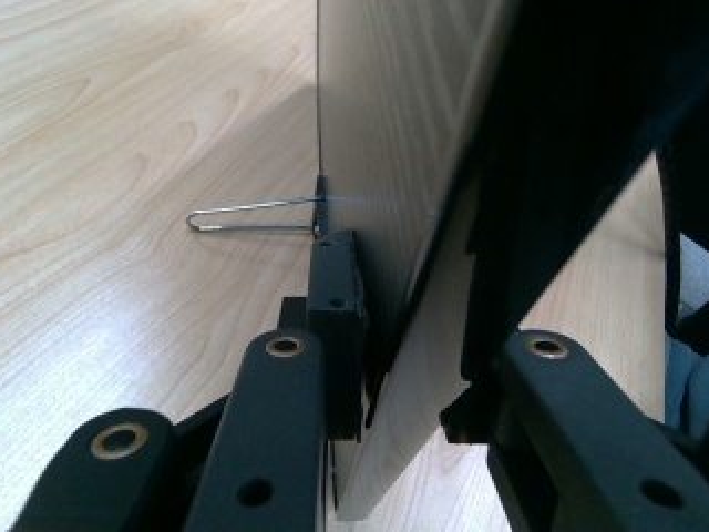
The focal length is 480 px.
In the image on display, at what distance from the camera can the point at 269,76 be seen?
1.133 ft

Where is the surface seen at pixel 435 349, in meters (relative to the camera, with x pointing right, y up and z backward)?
(0.011, -0.012, -0.069)

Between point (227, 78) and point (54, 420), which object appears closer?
point (54, 420)

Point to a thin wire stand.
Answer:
[249,218]

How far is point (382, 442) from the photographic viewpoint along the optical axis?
0.094 m

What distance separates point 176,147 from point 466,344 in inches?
10.07

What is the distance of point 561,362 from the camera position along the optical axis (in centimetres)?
7.3

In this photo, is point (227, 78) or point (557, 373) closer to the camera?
point (557, 373)

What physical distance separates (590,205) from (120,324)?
210 millimetres

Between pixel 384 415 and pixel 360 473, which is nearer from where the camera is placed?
pixel 384 415

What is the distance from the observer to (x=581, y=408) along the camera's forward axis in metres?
0.063

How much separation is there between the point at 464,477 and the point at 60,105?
29.3 centimetres

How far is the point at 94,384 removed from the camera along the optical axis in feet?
0.636

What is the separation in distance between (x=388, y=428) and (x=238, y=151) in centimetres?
24.1

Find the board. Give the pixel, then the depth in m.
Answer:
(399,134), 0.073 m

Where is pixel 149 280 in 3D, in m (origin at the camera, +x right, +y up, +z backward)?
(-0.099, -0.007, -0.227)

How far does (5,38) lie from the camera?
0.273m

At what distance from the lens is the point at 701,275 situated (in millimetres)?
1581

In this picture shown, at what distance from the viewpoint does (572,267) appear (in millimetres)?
361
